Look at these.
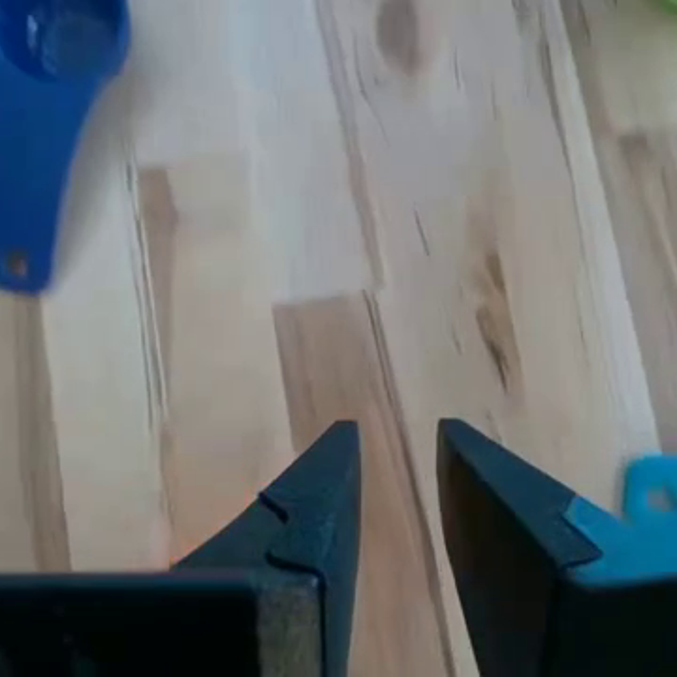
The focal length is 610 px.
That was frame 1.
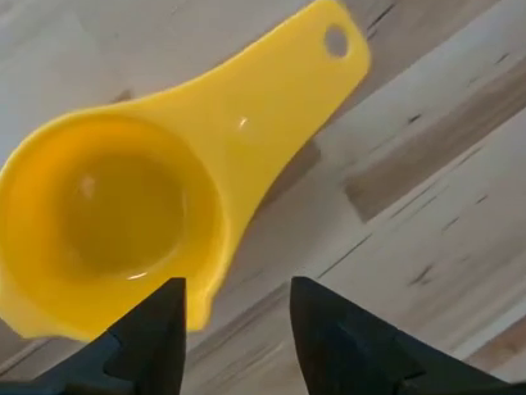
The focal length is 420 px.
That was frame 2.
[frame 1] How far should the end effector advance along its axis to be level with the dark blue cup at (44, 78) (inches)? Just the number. 5.9
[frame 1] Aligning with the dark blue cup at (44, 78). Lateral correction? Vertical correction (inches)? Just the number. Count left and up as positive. (4.9, 2.7)
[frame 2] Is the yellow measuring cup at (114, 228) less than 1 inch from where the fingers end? Nope.
